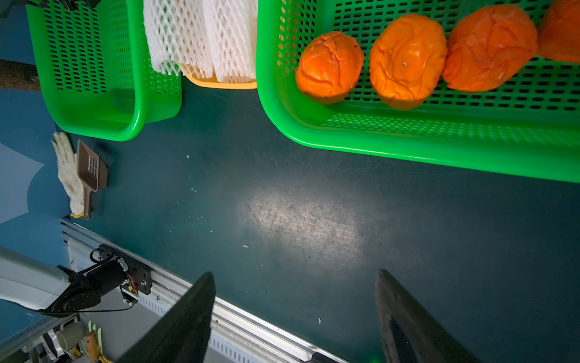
What's the spacing between the jaw tips and the perforated green plastic basket near (510,130)? Roughly is fine. Spell it out. -> Twenty-three centimetres.
how far up or down should you move the gripper, in its own frame, to line up on the orange near (329,68)? Roughly is fine. Spell it out. -> Eight centimetres up.
Tell me the sideways offset of the orange near (329,68) relative to the end effector. Roughly is fine. Spell it out. -> Four centimetres to the right.
